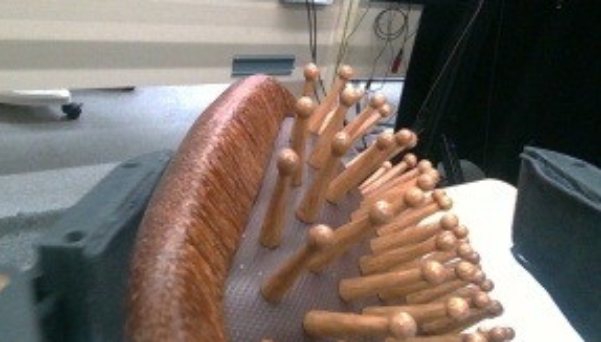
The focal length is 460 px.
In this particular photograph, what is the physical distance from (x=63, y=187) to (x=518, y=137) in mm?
1379

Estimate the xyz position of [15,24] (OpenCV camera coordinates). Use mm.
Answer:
(-670, -345, 1045)

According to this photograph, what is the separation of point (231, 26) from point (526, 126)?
927 mm

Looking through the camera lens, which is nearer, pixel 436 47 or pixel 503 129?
pixel 436 47

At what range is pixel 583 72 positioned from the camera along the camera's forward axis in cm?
120.3

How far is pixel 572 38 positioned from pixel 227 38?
3.147ft

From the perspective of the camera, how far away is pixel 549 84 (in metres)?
1.29

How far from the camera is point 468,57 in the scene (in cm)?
126.7

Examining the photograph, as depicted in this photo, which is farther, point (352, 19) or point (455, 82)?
point (352, 19)

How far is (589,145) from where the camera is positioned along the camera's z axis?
3.999 ft

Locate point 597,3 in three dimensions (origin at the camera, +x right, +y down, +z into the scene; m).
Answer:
(0.765, -0.431, 1.140)

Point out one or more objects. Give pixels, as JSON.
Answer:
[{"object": "wooden hairbrush", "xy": [275, 296]}]

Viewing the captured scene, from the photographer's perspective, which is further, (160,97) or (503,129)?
(160,97)

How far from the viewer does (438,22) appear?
1.25 m

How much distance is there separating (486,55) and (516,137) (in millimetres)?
278

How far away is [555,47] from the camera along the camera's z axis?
49.38 inches

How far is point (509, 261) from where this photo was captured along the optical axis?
399mm

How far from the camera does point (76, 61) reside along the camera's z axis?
3.812ft
